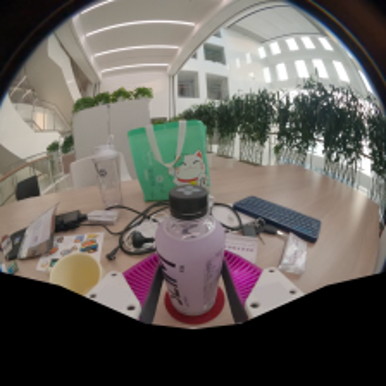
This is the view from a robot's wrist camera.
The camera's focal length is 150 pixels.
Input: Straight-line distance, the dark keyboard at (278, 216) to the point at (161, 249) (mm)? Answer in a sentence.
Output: Going straight from the dark keyboard at (278, 216) to the point at (161, 249) covers 369mm.
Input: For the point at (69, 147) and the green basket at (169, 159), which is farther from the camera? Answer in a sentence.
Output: Of the point at (69, 147) and the green basket at (169, 159), the camera is farther from the point at (69, 147).
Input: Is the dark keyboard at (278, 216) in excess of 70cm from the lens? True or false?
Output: False
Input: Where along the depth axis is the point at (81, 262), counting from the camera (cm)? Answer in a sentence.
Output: Seen from the camera, the point at (81, 262) lies at a depth of 14.9cm.
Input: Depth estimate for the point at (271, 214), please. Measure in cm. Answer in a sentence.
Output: Relative to the camera, the point at (271, 214) sits at a depth of 37.7cm.
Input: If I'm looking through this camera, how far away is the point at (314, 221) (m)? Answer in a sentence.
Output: Looking through the camera, the point at (314, 221) is about 0.317m away.
